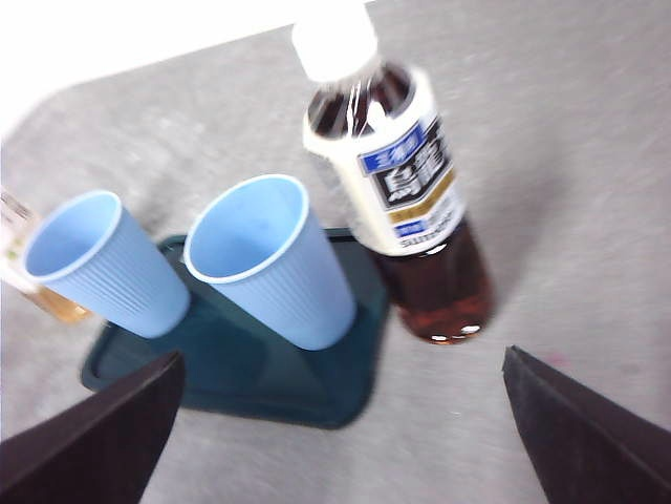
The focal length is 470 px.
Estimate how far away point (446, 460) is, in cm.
26.2
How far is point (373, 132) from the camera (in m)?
0.181
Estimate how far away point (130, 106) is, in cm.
72.5
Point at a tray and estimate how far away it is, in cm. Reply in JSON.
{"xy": [245, 372], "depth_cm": 34.3}
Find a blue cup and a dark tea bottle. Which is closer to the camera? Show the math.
Blue cup: at (94, 261), depth ≈ 32.3 cm
Dark tea bottle: at (371, 123), depth ≈ 18.1 cm
Depths: 18.1 < 32.3
Answer: dark tea bottle
